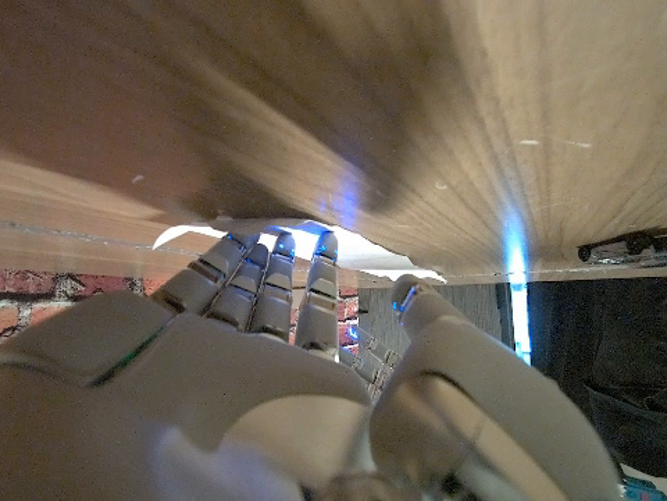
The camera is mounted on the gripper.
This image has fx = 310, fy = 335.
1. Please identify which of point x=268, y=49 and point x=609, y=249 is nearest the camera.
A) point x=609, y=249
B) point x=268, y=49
B
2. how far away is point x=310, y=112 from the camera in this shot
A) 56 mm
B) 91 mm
B
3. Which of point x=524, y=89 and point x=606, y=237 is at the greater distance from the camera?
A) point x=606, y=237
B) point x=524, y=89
A
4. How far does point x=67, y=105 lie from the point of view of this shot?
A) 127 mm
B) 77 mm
B
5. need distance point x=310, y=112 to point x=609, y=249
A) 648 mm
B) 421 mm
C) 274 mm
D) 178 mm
B
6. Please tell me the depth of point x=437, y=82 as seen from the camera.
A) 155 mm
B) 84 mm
B
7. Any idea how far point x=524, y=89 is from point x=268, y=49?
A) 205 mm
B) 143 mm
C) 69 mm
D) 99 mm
C
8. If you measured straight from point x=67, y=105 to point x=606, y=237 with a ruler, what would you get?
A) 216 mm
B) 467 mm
B
